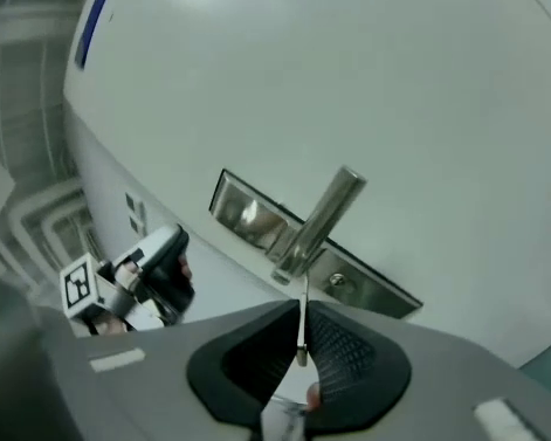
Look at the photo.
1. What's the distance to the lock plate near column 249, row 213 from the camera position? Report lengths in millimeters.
222 mm
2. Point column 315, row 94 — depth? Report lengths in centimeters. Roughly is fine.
14 cm
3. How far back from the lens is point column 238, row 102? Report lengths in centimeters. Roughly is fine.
17 cm
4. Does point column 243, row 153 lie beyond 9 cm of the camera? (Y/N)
Y
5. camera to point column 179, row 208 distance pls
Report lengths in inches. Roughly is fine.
11 in
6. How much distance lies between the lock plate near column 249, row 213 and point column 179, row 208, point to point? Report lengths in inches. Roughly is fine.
5 in
